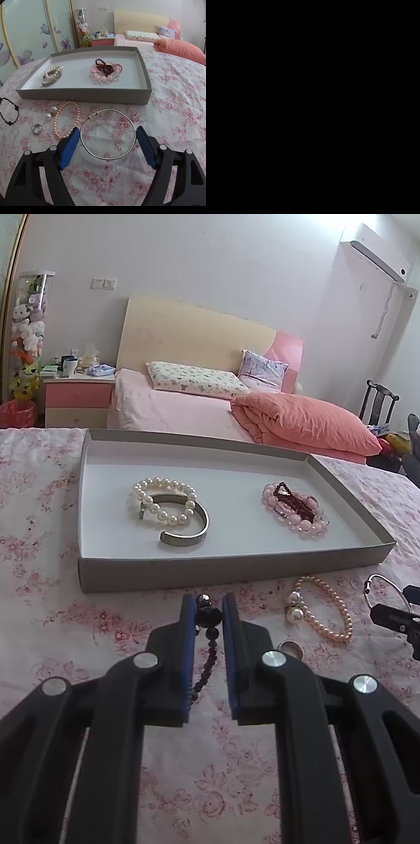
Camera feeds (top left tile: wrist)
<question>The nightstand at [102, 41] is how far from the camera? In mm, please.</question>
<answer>The estimated depth of the nightstand at [102, 41] from the camera is 1610 mm.</answer>
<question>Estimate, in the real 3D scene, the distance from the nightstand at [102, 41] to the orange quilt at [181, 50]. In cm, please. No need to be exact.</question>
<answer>The direct distance between the nightstand at [102, 41] and the orange quilt at [181, 50] works out to 141 cm.</answer>
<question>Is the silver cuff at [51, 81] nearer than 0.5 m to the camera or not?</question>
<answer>yes</answer>
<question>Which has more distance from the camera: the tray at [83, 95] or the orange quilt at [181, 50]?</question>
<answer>Of the orange quilt at [181, 50] and the tray at [83, 95], the one farther from the camera is the orange quilt.</answer>
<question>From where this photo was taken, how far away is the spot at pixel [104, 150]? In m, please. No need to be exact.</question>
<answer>Looking through the camera, the spot at pixel [104, 150] is about 0.12 m away.</answer>
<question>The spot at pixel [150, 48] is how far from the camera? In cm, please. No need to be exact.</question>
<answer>The spot at pixel [150, 48] appears at a camera distance of 108 cm.</answer>
